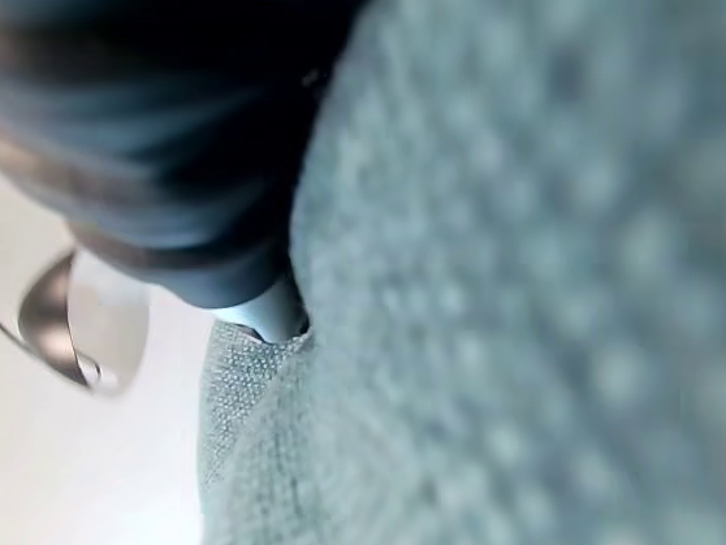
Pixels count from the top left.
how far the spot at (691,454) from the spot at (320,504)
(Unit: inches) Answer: 2.1 in
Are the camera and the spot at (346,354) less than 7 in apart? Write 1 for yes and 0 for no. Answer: 1
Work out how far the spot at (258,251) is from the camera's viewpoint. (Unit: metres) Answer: Depth: 0.082 m.
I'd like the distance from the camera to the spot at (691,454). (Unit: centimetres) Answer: Maybe 4.1 cm.
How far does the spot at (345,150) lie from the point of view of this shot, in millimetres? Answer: Roughly 69 mm from the viewpoint.
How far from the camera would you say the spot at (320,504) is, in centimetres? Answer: Roughly 7.0 cm.
